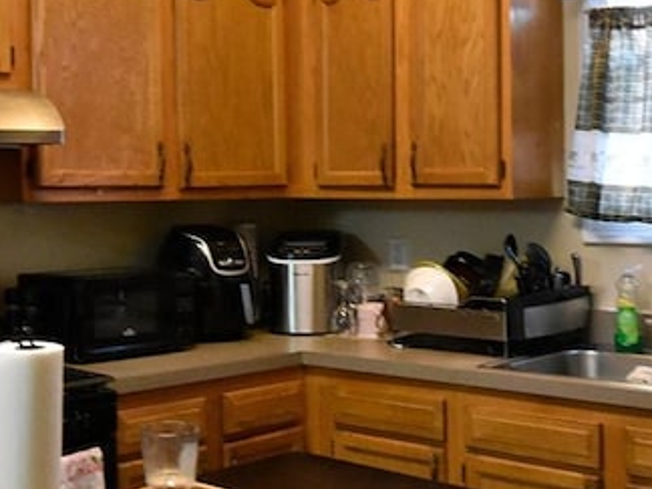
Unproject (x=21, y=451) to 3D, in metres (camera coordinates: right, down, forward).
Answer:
(-0.36, 0.24, 1.43)

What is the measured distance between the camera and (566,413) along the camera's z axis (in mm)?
2951

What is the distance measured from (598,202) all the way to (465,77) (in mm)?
541

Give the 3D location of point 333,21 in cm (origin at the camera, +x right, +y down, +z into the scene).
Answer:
(2, -73, 386)

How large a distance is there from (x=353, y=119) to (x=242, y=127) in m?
0.37

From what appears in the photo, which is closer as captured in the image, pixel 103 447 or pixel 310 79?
pixel 103 447

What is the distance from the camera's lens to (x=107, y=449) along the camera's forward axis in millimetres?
3140

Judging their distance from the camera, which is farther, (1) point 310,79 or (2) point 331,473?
(1) point 310,79

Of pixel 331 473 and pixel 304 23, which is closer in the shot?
pixel 331 473

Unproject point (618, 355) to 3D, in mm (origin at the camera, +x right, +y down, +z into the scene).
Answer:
(835, 316, 3356)

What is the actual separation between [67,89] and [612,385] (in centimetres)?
174

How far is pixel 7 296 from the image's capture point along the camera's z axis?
355 centimetres

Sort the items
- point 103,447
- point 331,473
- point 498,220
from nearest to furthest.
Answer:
point 331,473 → point 103,447 → point 498,220

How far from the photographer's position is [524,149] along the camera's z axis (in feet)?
11.4

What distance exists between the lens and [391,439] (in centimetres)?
338

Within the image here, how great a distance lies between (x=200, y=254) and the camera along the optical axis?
3844mm

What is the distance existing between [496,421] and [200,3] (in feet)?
5.35

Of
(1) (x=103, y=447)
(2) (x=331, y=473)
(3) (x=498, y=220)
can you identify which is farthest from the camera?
(3) (x=498, y=220)

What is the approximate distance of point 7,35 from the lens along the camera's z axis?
10.8 feet

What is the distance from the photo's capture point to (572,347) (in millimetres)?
3483

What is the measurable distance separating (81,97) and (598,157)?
1524 millimetres

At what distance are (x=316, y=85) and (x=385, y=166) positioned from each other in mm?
403

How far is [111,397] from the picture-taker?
3.14 m
